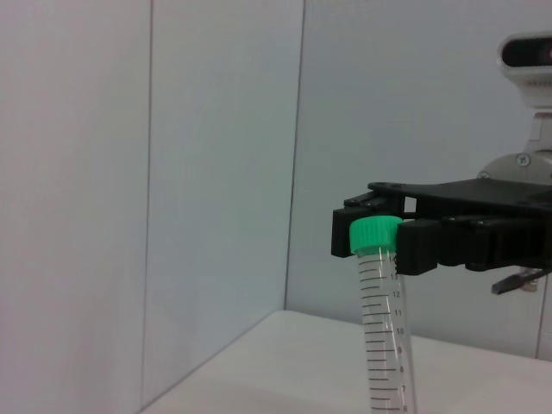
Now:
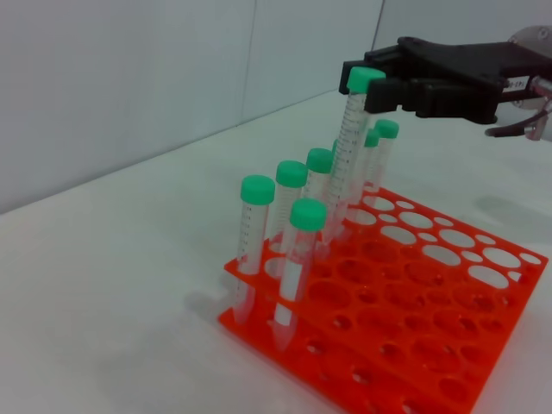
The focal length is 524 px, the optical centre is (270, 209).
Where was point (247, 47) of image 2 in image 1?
[138, 317]
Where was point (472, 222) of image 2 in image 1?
out of view
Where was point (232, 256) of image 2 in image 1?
out of view
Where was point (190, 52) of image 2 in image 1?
[55, 349]
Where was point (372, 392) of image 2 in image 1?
out of view
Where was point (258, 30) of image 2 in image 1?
[151, 293]
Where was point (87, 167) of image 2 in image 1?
out of view
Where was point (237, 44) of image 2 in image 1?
[124, 317]
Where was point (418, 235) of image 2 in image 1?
out of view
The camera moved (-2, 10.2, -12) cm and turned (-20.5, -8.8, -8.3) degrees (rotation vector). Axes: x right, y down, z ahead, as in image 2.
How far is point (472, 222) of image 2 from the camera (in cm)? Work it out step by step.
Same point in image 1: out of view, so can't triangulate
Depth ≈ 56.5 cm
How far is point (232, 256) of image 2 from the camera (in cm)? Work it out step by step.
Same point in image 1: out of view, so can't triangulate
Depth ≈ 43.7 cm
